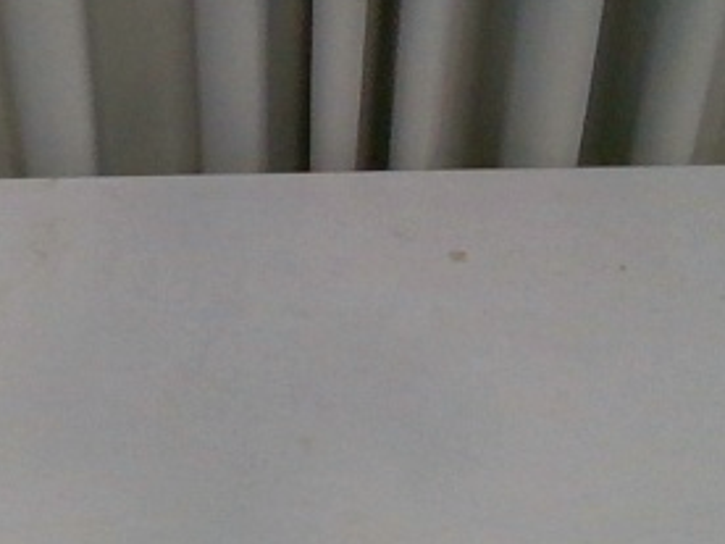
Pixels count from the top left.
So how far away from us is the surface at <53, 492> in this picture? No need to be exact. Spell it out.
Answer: thirty-four centimetres
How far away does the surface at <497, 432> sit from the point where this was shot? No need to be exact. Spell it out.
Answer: thirty-nine centimetres
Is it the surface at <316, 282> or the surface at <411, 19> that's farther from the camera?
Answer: the surface at <411, 19>
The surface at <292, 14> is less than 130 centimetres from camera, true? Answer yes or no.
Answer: yes
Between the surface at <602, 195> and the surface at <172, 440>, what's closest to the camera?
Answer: the surface at <172, 440>
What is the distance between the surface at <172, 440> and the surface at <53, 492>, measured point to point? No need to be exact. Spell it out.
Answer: five centimetres
